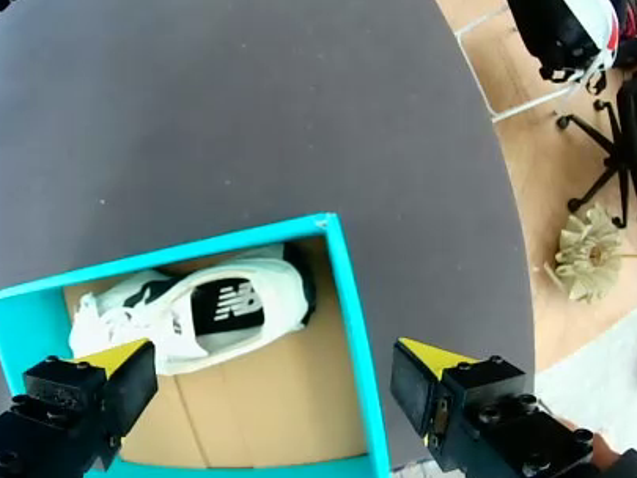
Point column 477, row 25 is how far from the camera (metres)? Format: JSON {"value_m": 1.080}
At what distance from the camera does point column 95, row 398 appear (metres)? Format: JSON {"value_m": 0.060}
Can you estimate how far point column 425, row 315 is from point column 95, row 398 (metres)? Format: JSON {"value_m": 0.350}
Could you figure out which of point column 65, row 51 and point column 555, row 307 is farther away? Format: JSON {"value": "point column 555, row 307"}
